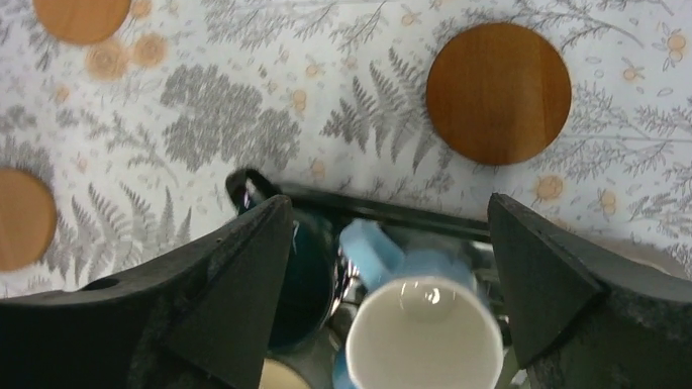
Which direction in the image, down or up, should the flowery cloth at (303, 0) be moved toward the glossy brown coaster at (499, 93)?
down

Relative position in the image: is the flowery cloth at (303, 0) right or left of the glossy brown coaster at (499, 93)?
left

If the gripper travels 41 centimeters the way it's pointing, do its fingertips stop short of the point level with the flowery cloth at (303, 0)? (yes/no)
no

